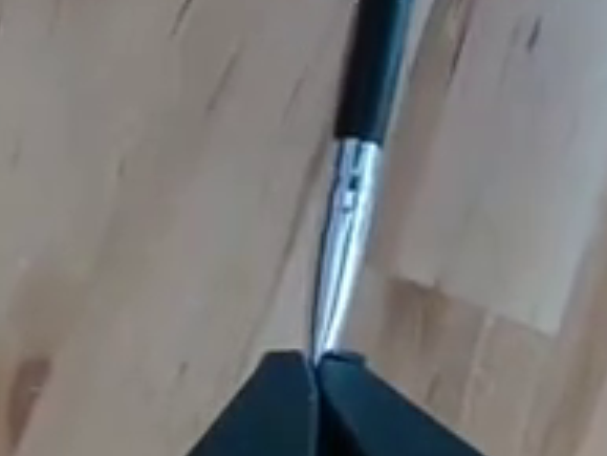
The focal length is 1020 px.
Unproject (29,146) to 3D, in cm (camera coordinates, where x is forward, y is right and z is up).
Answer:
(18.8, -5.2, 1.5)

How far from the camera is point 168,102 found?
195mm

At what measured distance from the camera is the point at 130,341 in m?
0.185

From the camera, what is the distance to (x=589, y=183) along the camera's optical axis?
20.8cm

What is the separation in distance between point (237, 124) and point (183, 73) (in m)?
0.014

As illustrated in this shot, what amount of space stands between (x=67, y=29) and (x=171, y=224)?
4.3 centimetres

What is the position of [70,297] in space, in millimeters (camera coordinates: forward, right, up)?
(185, -43, -13)

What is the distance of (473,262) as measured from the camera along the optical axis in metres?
0.200

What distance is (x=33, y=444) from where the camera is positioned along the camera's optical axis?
17.9 centimetres

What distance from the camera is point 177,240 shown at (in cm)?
19.0

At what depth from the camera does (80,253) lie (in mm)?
186

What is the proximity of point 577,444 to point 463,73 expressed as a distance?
2.95 inches

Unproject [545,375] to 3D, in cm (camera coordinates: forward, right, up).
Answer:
(19.9, 4.5, -2.8)

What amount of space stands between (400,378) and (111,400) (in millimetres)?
54

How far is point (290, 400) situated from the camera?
92 mm

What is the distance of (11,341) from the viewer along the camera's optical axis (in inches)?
7.13
